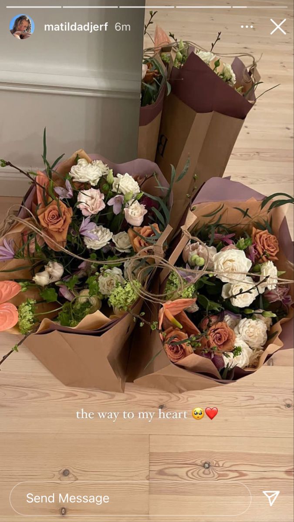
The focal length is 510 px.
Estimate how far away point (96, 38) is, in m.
0.953
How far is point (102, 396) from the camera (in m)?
0.982
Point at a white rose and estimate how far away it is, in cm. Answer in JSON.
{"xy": [88, 171], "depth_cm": 78.1}
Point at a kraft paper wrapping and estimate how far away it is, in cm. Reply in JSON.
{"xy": [200, 126], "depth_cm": 92.7}
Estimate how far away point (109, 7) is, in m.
0.936
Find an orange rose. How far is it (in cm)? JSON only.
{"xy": [55, 222], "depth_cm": 76.1}
